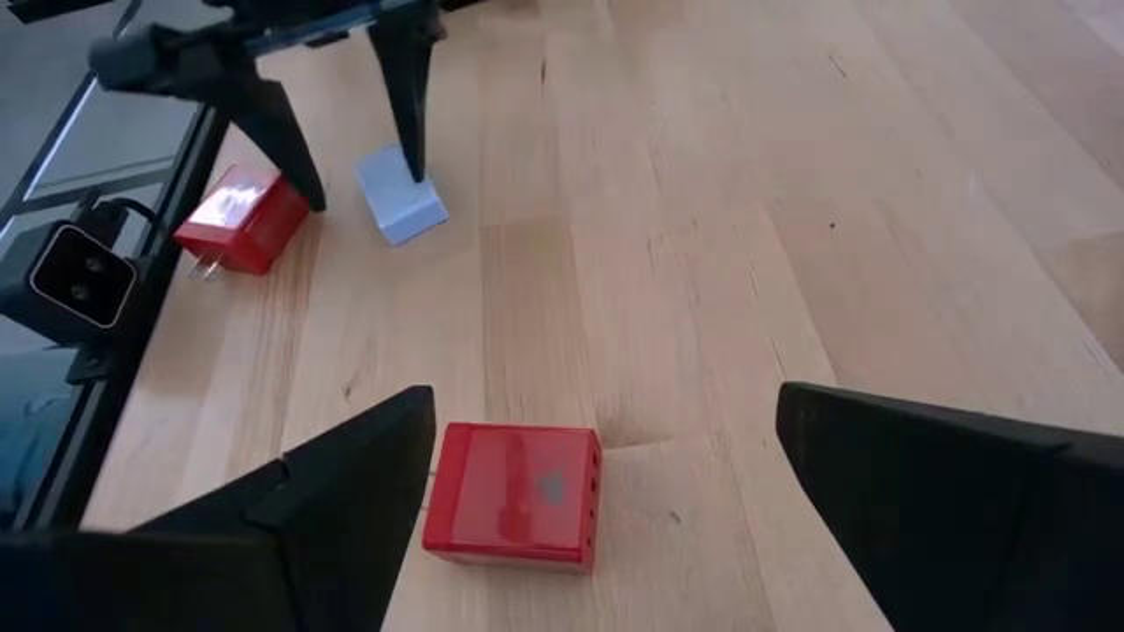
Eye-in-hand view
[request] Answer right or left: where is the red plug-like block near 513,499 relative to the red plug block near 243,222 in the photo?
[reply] Right
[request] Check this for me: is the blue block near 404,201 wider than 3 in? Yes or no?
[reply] No
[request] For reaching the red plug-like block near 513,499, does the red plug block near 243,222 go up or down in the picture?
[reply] Down
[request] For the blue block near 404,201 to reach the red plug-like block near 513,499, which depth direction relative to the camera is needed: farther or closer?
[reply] Closer
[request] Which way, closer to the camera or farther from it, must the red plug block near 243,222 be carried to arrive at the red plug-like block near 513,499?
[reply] Closer
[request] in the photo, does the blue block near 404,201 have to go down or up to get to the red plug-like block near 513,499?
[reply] Down
